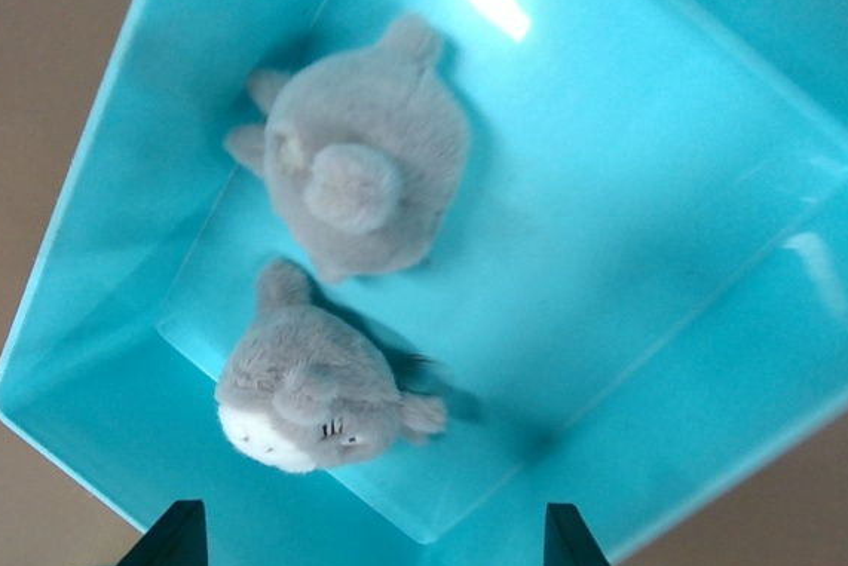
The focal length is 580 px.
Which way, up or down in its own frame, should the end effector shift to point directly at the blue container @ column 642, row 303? Up.
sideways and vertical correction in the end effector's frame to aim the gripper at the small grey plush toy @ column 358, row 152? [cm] Left 0.8 cm and up 11.5 cm.
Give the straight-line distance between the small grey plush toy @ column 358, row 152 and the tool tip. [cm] 12.2 cm.
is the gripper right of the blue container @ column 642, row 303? No.
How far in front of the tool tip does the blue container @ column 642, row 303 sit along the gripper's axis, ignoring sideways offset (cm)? 10.8 cm.
